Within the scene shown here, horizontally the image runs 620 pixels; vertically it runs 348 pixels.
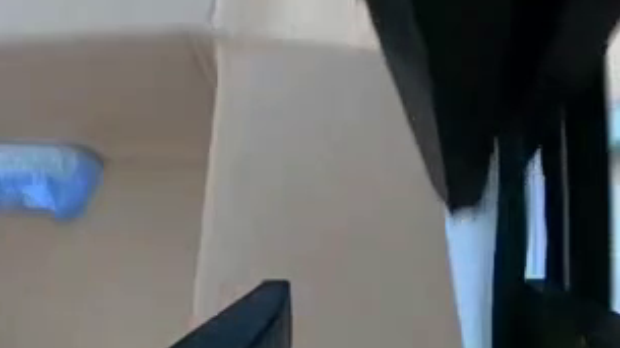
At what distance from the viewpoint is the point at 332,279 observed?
0.246 metres

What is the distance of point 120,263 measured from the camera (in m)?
0.376

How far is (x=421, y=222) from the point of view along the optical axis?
9.92 inches

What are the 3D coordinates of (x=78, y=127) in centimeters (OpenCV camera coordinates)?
(-13.3, -2.7, 39.1)

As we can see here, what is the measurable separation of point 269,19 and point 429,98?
13.97 inches

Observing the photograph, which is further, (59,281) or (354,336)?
(59,281)

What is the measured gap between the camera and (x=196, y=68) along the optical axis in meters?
0.328

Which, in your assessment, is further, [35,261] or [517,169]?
[35,261]

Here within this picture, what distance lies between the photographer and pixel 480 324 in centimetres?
11.0

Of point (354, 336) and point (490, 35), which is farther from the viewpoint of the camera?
point (354, 336)

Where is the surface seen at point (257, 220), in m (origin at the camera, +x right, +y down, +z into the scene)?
(-0.020, 0.018, 0.258)

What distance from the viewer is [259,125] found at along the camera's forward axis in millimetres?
277

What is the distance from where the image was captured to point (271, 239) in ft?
0.835

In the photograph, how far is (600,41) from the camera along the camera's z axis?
0.309ft

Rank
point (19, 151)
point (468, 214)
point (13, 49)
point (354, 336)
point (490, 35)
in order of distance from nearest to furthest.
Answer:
point (490, 35) < point (468, 214) < point (354, 336) < point (13, 49) < point (19, 151)

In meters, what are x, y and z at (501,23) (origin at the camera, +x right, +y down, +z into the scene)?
(0.026, -0.020, 0.088)

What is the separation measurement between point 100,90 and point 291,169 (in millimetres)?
140

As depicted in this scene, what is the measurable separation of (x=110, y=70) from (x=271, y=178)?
0.399 feet

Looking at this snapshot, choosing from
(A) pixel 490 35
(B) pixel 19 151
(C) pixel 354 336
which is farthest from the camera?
(B) pixel 19 151

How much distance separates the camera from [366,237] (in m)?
0.252

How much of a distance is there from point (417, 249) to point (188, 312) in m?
0.159

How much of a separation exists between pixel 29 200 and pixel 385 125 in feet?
0.754

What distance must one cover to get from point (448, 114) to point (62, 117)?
32.5 centimetres
